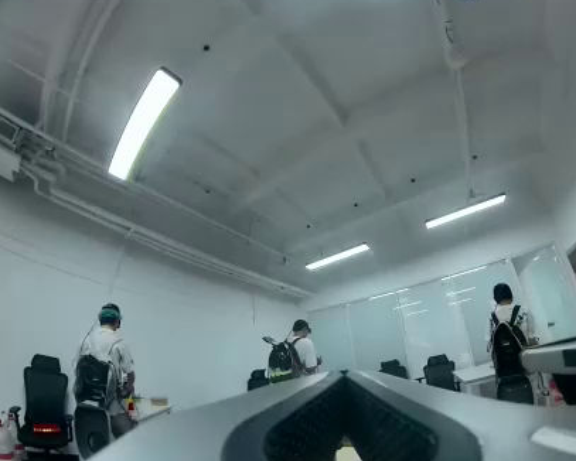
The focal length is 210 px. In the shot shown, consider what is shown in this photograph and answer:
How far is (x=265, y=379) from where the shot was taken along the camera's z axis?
10.406 feet

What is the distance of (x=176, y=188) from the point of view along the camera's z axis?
358.4 cm

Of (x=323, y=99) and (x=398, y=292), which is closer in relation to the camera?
(x=323, y=99)

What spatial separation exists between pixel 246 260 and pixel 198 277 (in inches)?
44.35

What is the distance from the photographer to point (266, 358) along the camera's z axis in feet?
12.79

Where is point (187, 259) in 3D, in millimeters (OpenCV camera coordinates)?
(-1556, 402, 3291)

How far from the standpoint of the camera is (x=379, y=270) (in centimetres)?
428.4

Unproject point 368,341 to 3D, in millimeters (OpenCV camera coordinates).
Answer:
(1581, 2274, 3741)

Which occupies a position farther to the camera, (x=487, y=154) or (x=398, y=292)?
(x=398, y=292)

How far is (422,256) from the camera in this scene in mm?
3758

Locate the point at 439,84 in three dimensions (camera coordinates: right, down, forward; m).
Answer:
(1.696, -1.935, 2.024)

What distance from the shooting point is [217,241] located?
13.875 ft

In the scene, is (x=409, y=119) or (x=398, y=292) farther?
(x=398, y=292)

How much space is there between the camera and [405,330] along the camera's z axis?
3.35m

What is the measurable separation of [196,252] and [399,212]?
3.66m

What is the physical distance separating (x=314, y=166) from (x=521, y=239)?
13.308 ft

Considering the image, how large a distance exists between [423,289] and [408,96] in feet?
10.97

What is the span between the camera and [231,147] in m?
3.02

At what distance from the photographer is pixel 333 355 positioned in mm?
4112

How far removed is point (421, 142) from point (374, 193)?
1.21m

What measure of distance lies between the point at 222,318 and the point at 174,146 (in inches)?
111.45
